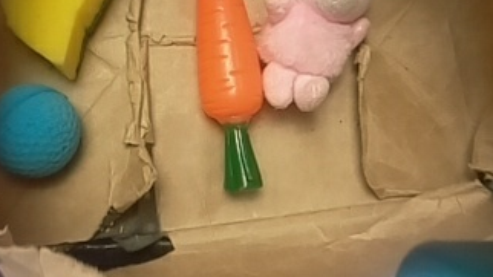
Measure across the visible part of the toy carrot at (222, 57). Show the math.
True span: about 2.7 cm
Edge pixels: (198, 60), (257, 55)
Apparent span = sqrt((257 - 198)^2 + (60 - 55)^2) = 59 px
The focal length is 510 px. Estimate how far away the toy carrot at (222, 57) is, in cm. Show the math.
Distance from the camera = focal length * true span / apparent span = 510 * 2.7 / 59 = 23.3 cm
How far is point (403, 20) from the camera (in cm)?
24.9
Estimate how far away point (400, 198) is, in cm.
24.2
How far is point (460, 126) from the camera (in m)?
0.245
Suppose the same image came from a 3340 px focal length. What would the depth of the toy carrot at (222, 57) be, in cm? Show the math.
Distance from the camera = focal length * true span / apparent span = 3340 * 2.7 / 59 = 152.8 cm
